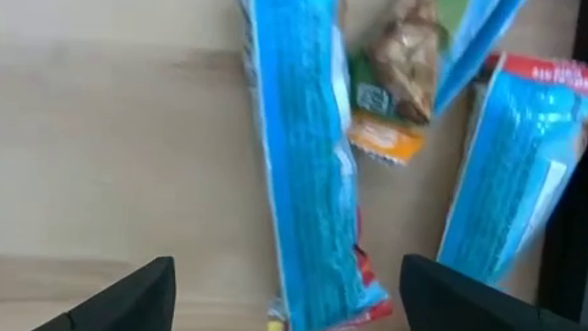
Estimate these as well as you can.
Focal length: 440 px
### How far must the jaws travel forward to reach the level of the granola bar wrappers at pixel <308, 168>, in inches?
0.9 in

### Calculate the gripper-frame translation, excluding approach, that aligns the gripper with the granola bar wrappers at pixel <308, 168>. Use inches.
0.1 in to the right / 0.9 in up

